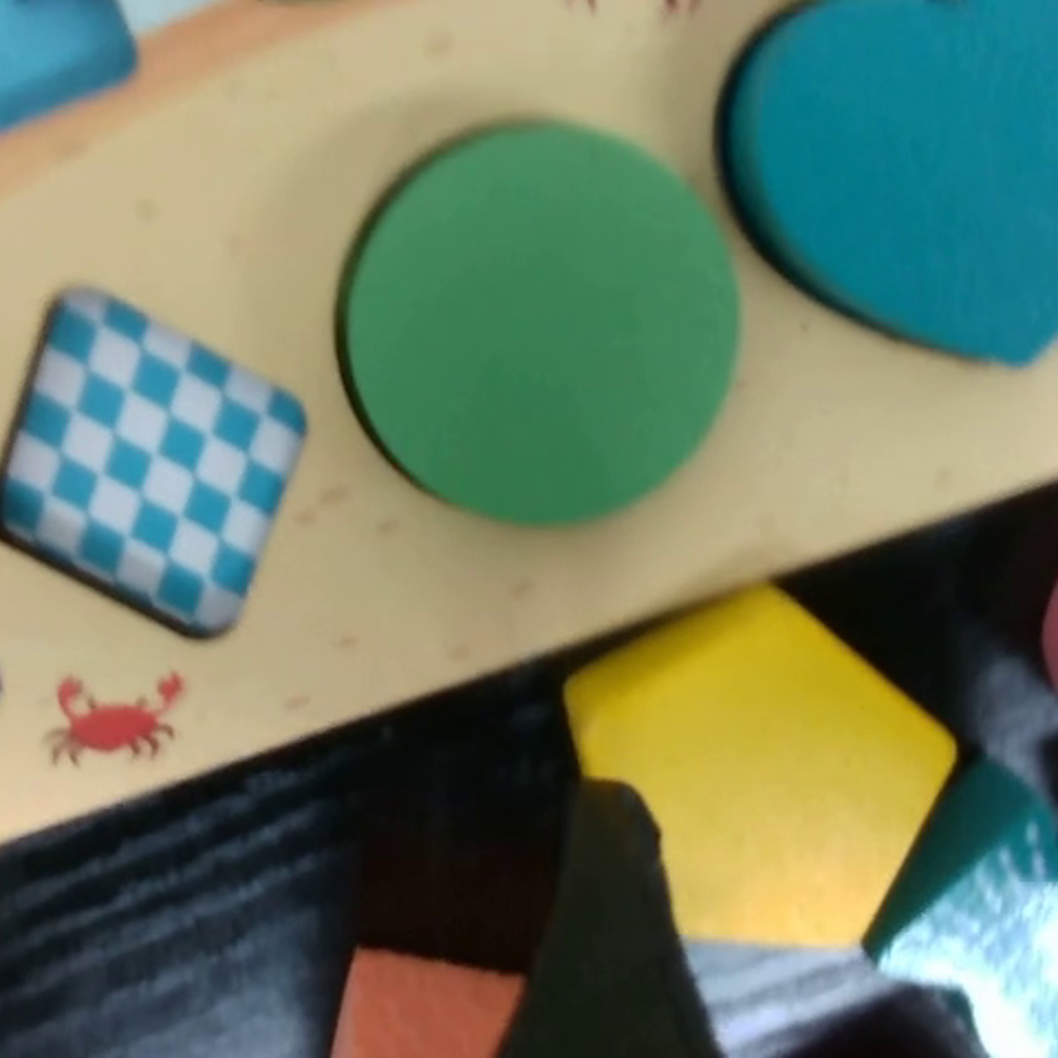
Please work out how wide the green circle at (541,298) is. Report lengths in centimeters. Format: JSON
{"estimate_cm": 3.8}
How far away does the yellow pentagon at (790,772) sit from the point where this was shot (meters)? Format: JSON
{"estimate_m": 0.136}
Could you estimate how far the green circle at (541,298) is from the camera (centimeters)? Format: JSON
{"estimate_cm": 12.7}
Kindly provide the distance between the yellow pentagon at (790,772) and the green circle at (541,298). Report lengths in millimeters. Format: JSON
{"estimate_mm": 54}
